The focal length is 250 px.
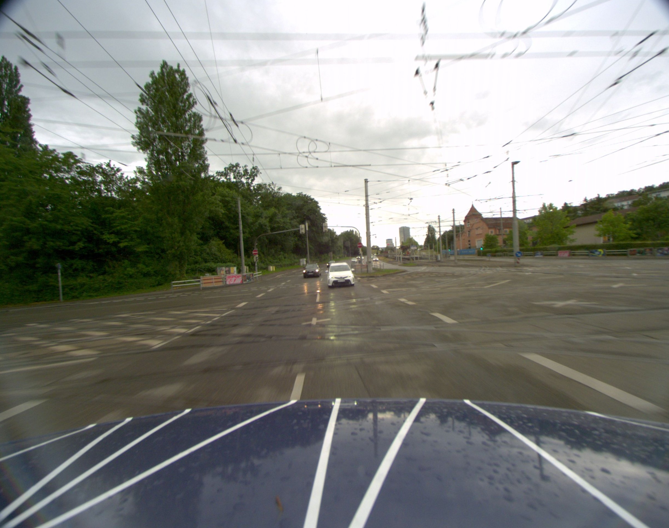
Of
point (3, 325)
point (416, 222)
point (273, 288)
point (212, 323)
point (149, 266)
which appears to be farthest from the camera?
point (416, 222)

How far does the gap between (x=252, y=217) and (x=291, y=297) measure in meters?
34.4

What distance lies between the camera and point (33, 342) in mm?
6926

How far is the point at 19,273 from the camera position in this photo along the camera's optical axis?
19503 millimetres

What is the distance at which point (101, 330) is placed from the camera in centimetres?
798

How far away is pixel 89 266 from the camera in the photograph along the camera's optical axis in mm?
21595

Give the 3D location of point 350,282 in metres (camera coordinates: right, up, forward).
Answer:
(0.64, -0.74, 9.82)

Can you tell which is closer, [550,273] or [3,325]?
[550,273]

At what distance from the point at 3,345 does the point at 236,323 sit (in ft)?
19.3

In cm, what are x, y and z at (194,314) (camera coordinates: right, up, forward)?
(-558, -203, 1006)

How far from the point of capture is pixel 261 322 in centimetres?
777

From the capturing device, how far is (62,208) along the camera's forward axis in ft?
74.0

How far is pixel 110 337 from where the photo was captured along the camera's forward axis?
6.99m

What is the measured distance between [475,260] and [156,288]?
27.4 meters

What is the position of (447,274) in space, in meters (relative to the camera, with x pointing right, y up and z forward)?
(5.06, -0.46, 11.11)

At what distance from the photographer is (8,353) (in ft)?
19.5

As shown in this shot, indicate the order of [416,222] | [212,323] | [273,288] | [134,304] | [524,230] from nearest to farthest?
[212,323]
[134,304]
[273,288]
[416,222]
[524,230]

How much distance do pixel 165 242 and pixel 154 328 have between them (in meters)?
20.8

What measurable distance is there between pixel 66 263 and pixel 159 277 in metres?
6.19

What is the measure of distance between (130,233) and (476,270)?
2758 centimetres

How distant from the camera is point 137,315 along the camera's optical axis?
34.7ft

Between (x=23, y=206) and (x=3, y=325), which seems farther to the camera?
(x=23, y=206)

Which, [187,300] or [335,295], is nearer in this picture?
[335,295]
